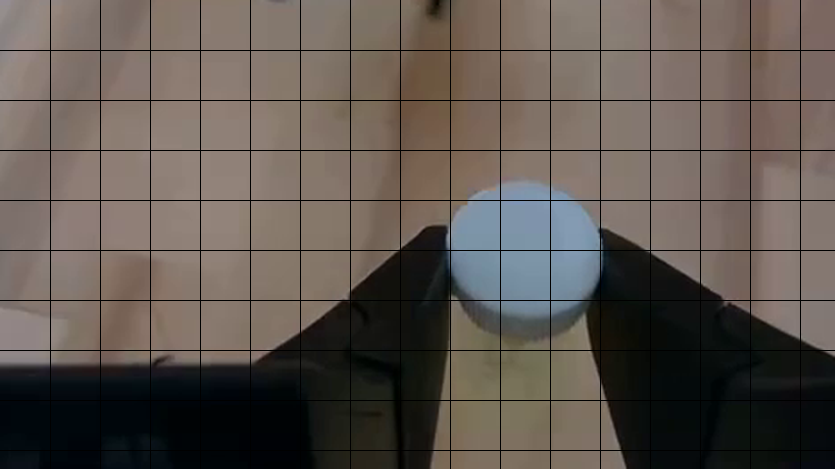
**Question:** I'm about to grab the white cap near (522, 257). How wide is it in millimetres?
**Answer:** The white cap near (522, 257) measures 25 millimetres across.

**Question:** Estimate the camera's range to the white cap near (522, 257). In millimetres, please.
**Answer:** The camera depth at the white cap near (522, 257) is 95 millimetres.

